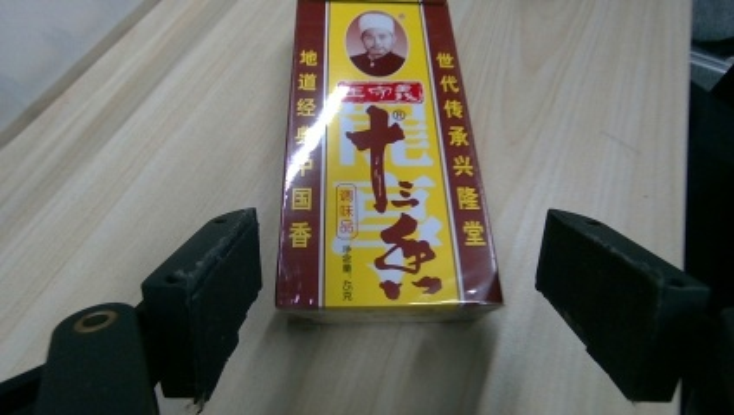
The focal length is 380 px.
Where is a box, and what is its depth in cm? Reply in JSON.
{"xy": [386, 255], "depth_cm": 9.6}
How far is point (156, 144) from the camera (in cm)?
13.7
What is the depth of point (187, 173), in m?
0.13
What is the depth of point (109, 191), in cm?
12.8
